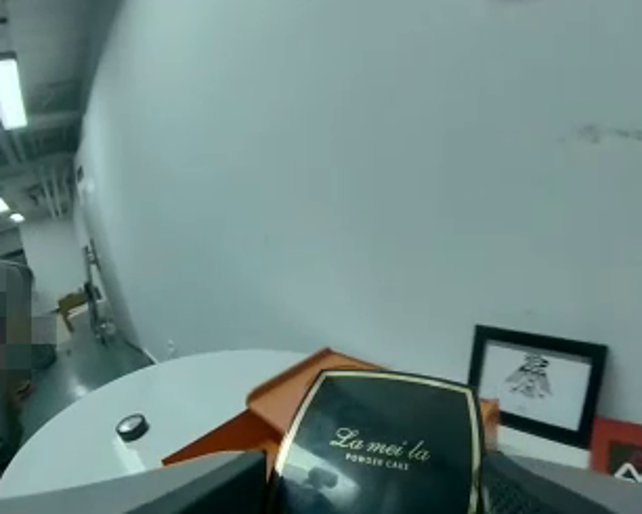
The black compact at pixel (380, 468) nearer to the lens than point (126, 324)? (yes/no)
Yes.
Give me the direct distance from point (68, 250) to the black compact at pixel (380, 468).
Approximately 222.9 in.
Nearer to camera: point (210, 426), or point (68, 250)?
Point (210, 426).
Let me know the depth of point (559, 194).
Approximately 10.3 in.
More than 48 in between the camera and point (315, 129)? (yes/no)
No.
